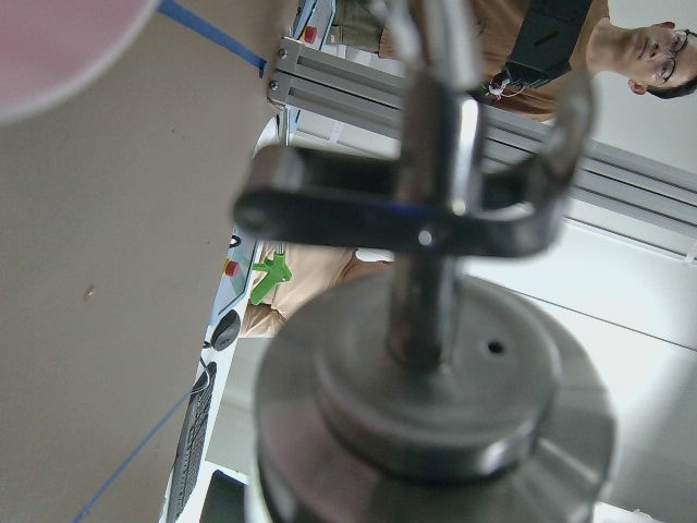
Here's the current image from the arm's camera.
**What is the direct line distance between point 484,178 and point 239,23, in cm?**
Approximately 36 centimetres.

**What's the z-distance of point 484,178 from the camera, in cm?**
12 centimetres, roughly.

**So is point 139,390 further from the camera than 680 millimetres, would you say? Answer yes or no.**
No.

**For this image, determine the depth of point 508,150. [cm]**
52 centimetres.

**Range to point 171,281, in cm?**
45 centimetres from the camera.

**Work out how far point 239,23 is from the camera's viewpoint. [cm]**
Point 239,23 sits about 41 centimetres away.

